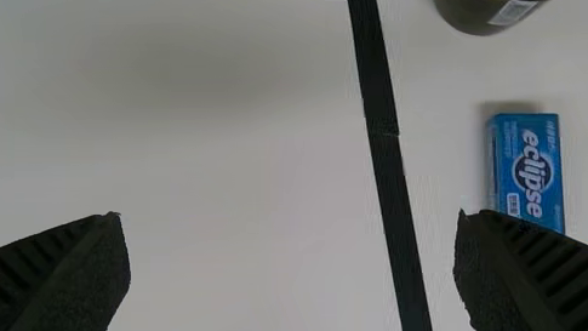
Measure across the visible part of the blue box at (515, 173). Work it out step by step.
True size ≈ 4.1 cm
Edges: (489, 175), (561, 172)
Size in the image = √((561 − 489)² + (175 − 172)²) = 72 px
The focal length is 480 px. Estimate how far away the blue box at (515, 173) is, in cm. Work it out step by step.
Depth = focal length × true size ÷ size in the image = 480 × 4.1 ÷ 72 = 27.3 cm
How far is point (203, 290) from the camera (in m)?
0.287
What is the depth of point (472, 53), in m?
0.304
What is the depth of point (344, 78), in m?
0.301
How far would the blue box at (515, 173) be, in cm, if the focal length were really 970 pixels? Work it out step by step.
Depth = focal length × true size ÷ size in the image = 970 × 4.1 ÷ 72 = 55.2 cm
